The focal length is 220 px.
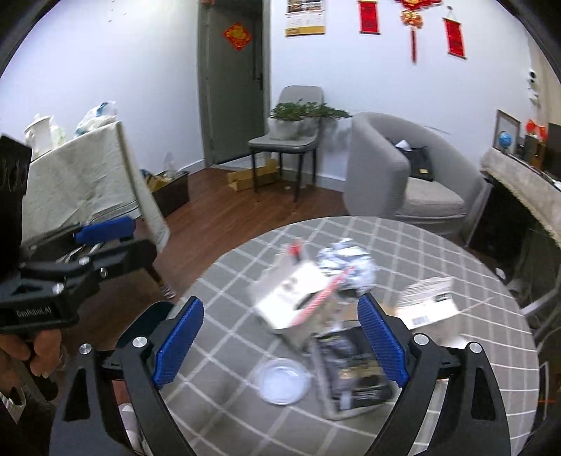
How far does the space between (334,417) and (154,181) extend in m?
1.562

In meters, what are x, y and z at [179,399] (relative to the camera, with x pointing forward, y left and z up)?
(0.125, 0.083, -0.134)

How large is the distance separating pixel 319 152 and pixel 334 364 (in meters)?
1.670

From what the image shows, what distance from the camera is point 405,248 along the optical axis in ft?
0.927

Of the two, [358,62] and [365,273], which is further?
[358,62]

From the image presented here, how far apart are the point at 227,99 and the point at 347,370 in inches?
102.33

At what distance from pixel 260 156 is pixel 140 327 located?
7.920 ft

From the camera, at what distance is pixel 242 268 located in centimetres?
25.6

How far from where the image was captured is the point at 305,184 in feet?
5.832

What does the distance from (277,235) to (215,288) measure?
0.394 feet

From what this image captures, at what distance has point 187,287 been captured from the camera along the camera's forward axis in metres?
0.884

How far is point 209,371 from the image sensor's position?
0.151 metres

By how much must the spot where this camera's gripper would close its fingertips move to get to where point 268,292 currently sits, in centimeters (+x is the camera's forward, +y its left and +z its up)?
(6.0, 1.2, -1.4)

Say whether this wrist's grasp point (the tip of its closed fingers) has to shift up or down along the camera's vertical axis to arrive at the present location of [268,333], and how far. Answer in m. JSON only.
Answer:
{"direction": "down", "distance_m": 0.054}

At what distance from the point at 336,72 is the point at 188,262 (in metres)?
1.567

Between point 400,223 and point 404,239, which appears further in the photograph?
point 400,223

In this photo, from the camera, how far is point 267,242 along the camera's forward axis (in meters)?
0.297

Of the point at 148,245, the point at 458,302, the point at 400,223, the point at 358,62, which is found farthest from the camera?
the point at 358,62

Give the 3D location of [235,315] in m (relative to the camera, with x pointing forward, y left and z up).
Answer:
(0.202, 0.044, -0.078)

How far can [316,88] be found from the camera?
4.207 feet

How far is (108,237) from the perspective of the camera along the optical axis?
147 mm

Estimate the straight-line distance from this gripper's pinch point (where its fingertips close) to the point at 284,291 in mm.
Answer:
66

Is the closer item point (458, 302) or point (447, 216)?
point (458, 302)

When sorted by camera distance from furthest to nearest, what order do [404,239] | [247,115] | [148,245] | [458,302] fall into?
[247,115], [404,239], [458,302], [148,245]

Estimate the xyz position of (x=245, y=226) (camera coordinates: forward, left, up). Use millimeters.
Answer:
(1271, 205, 59)

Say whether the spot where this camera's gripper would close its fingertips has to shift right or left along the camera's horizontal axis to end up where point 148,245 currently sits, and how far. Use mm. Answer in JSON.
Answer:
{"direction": "left", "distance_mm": 82}

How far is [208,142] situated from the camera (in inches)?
84.76
